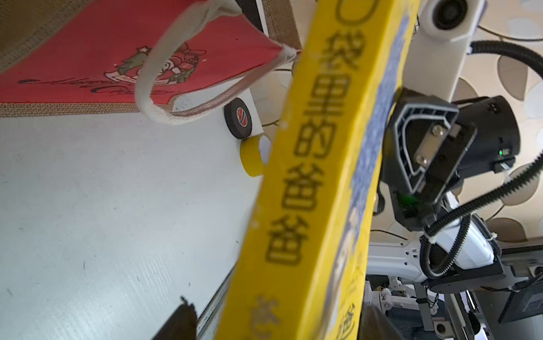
Q: What's the depth to the spot at x=2, y=329?
A: 23.3 cm
Q: What's the depth to the spot at x=347, y=77?
A: 6.2 cm
Q: What's the depth to the spot at x=285, y=34?
A: 34.4 cm
